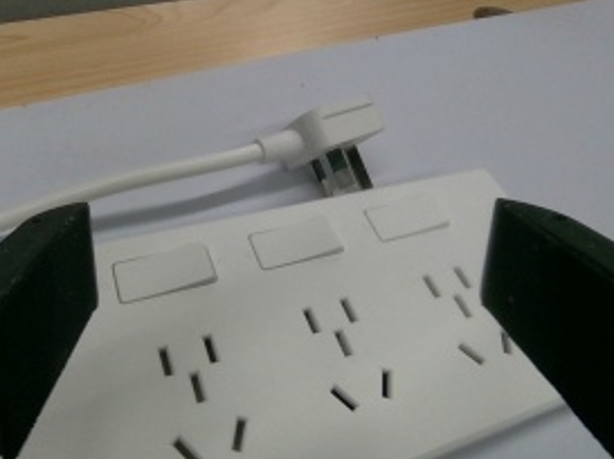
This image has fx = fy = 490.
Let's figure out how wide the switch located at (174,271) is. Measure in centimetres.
1.3 cm.
